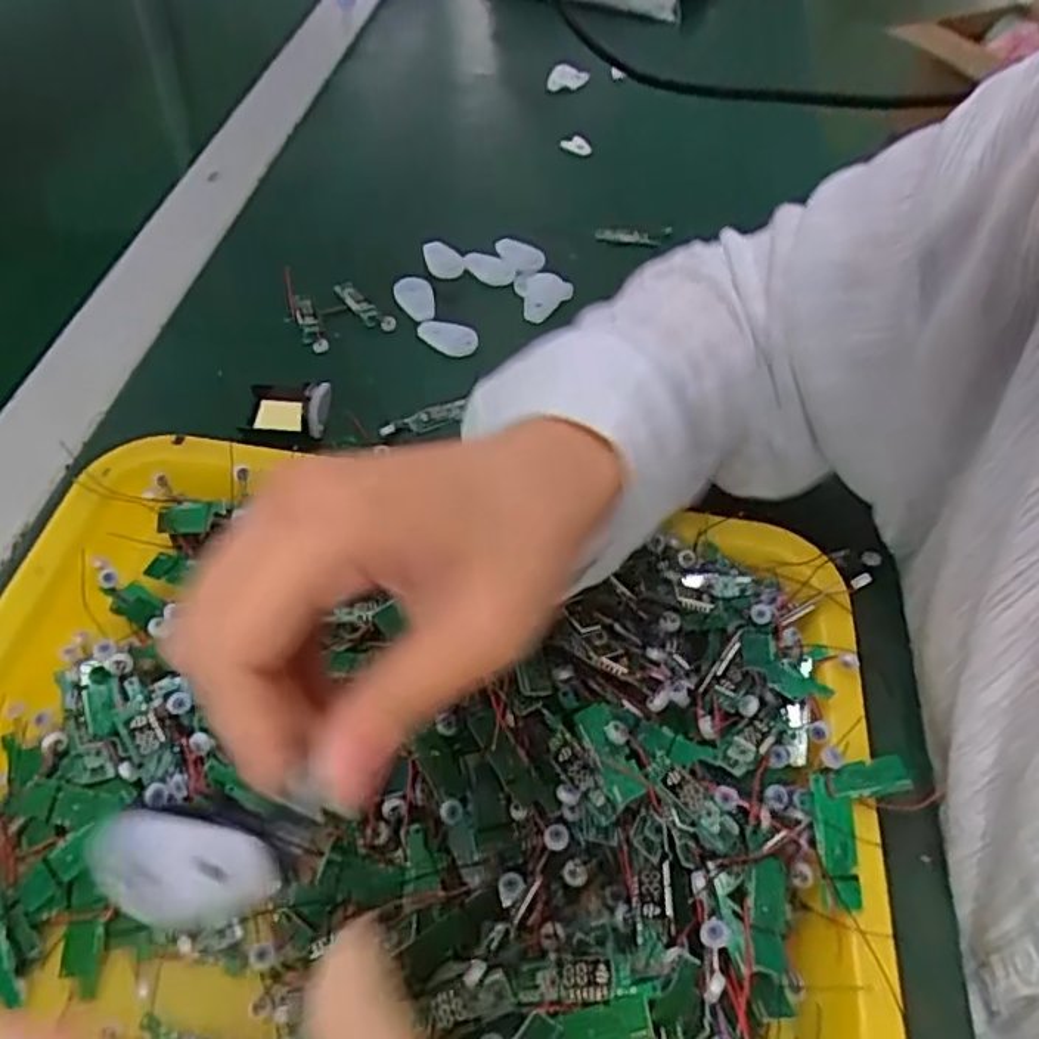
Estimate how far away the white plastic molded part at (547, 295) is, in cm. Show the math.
Opposite edges: (520, 294), (573, 293)
Real span ≈ 3.2 cm
Span in the image = √((573 - 520)² + (294 - 293)²) = 53 px
Focal length ≈ 830 px
Distance = focal length × real span / span in the image = 830 × 3.2 / 53 = 50.1 cm
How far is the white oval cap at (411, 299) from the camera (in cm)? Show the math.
Opposite edges: (416, 276), (416, 322)
Real span ≈ 2.7 cm
Span in the image = 322 - 276 = 46 px
Distance = focal length × real span / span in the image = 830 × 2.7 / 46 = 48.7 cm
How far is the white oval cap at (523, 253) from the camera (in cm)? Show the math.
Opposite edges: (494, 245), (544, 266)
Real span ≈ 3.4 cm
Span in the image = √((544 - 494)² + (266 - 245)²) = 54 px
Distance = focal length × real span / span in the image = 830 × 3.4 / 54 = 52.3 cm
